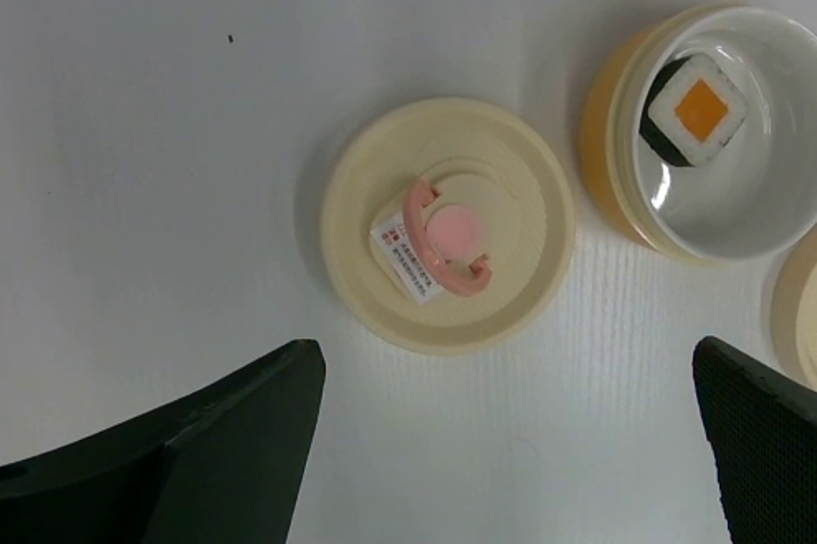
If the image were flipped so that up becomes down, which side of the pink handle would the sushi roll be on, left or right?
A. right
B. left

A

If this photo were rotated 90 degrees clockwise, would the sushi roll be above or below the pink handle?
A. below
B. above

A

